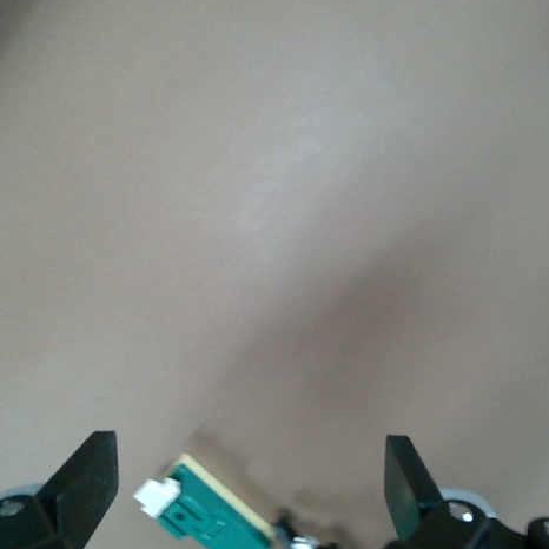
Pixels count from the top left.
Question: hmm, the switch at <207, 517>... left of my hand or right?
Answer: left

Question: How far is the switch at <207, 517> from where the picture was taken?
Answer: 40.5 centimetres

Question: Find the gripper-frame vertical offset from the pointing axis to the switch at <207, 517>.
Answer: 18.1 centimetres down

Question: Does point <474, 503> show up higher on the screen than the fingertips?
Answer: no

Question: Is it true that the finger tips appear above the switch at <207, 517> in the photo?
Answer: yes

